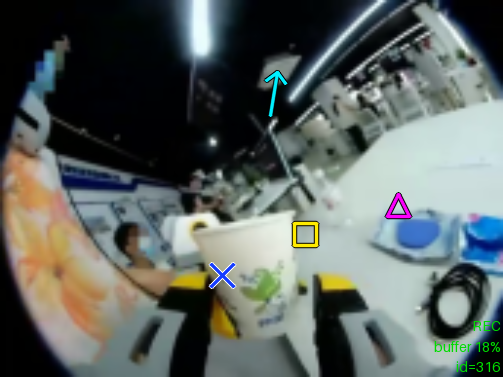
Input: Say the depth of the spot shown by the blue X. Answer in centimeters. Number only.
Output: 8.3
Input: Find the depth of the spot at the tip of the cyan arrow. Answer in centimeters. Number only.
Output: 251.6
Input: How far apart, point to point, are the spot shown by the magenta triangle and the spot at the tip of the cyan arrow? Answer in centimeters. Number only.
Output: 324.4
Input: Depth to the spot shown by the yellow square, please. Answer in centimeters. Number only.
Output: 55.8
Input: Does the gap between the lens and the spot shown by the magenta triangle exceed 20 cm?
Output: yes
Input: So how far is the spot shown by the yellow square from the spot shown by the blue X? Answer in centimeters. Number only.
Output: 51.6
